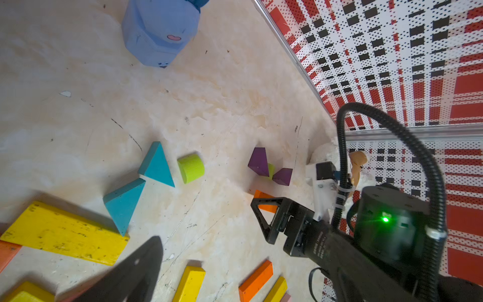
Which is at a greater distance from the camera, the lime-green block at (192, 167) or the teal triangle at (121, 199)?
the lime-green block
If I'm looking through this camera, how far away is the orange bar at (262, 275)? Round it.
36 cm
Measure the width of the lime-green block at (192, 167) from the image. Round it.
3 cm
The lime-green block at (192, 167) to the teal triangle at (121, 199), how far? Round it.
9 cm
